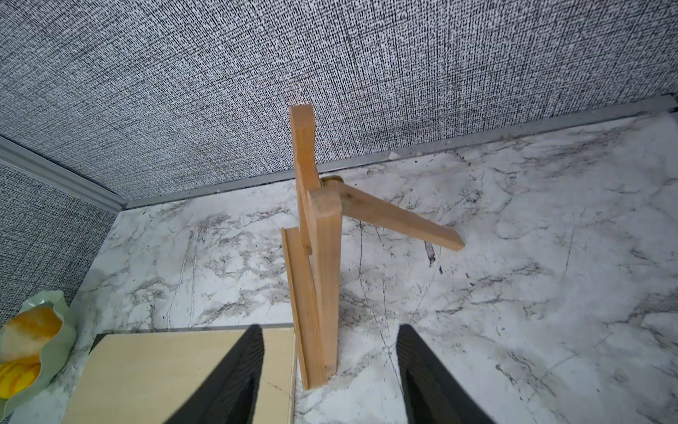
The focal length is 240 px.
closest to lens, point (63, 263) or point (497, 321): point (497, 321)
closest to lens, point (435, 408) or point (259, 168): point (435, 408)
closest to lens, point (486, 381) or point (474, 236): point (486, 381)
point (206, 217) range from camera: 53.5 cm
straight-line distance point (435, 408) to point (474, 236): 29.3 cm
